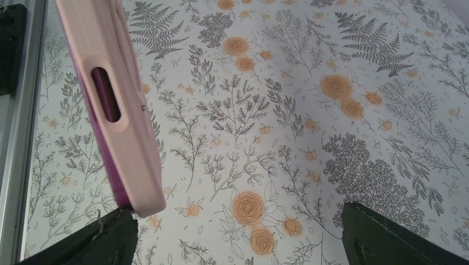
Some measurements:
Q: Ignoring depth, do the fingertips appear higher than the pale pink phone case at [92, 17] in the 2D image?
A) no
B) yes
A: A
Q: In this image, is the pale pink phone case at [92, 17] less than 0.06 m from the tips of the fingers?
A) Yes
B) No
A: B
